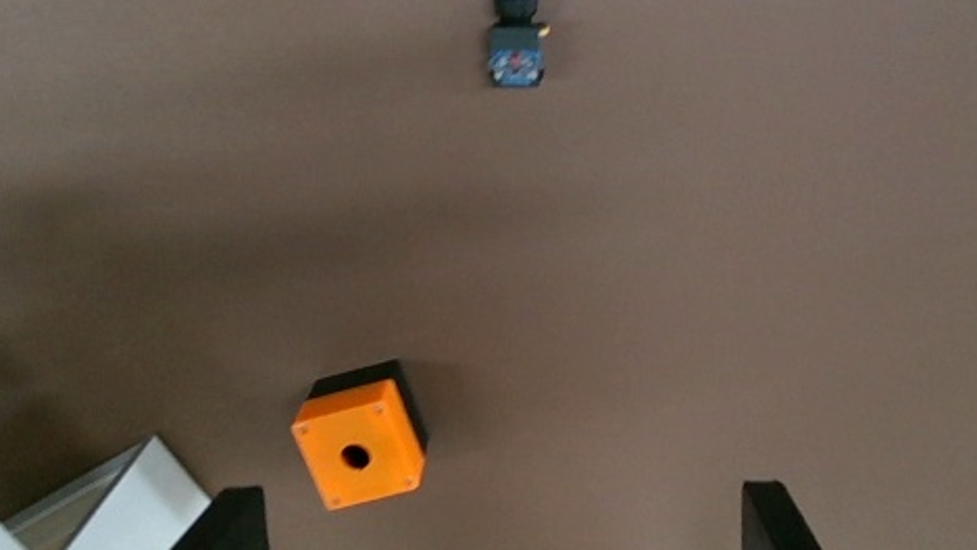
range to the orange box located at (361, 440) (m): 0.59
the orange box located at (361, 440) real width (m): 0.09
